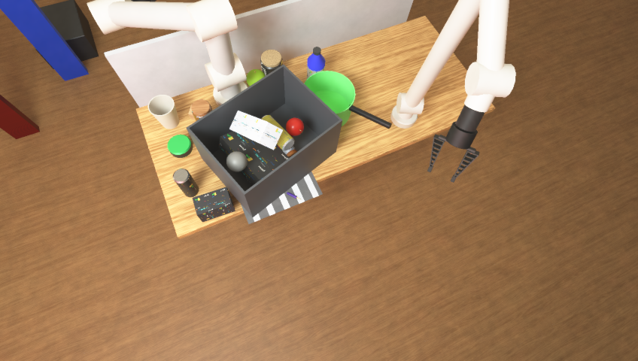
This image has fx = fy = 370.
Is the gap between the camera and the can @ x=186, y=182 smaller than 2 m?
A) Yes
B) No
A
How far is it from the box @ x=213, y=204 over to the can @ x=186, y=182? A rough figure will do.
0.1 m.
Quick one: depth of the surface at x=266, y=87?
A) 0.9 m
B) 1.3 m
B
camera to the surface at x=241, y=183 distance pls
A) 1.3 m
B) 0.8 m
A
